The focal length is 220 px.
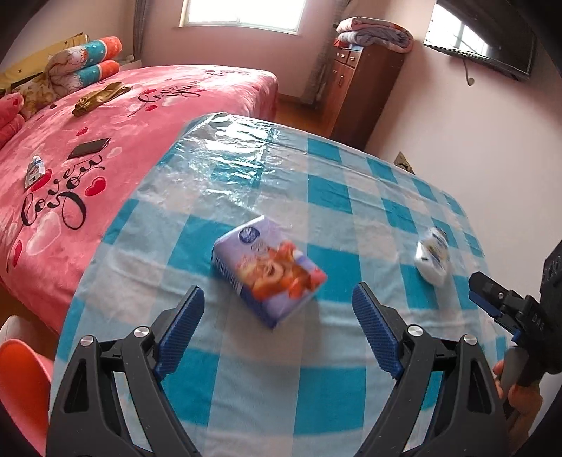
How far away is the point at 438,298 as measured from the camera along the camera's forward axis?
0.20m

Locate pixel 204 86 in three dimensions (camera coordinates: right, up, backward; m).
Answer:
(-0.322, 0.630, -0.755)

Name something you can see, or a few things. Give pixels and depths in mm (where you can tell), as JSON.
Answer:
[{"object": "pink bed", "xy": [131, 143], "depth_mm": 410}, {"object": "brown cabinet", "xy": [362, 88], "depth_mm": 1170}, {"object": "orange chair", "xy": [21, 379]}, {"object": "small packet", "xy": [34, 171]}, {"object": "phone", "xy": [89, 148]}, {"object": "blue checked table", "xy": [316, 196], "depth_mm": 247}]

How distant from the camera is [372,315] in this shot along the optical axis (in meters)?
0.09

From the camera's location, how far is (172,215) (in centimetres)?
18.3

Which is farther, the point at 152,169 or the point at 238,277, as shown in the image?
the point at 152,169

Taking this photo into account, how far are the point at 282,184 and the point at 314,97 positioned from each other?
2401mm

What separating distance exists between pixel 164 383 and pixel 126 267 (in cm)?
9.3

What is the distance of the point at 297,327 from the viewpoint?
0.488ft

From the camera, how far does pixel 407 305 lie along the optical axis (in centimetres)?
18.1

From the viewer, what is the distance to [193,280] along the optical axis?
0.15m

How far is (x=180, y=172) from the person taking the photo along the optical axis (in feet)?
0.72

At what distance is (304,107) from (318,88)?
11.30 inches

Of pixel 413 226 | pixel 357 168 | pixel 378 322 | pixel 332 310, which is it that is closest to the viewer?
pixel 378 322

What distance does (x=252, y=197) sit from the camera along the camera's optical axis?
8.69 inches

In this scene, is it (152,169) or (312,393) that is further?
(152,169)

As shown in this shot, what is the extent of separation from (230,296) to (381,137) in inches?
60.13

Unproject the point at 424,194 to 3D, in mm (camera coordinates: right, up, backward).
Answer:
(282, 67, -341)
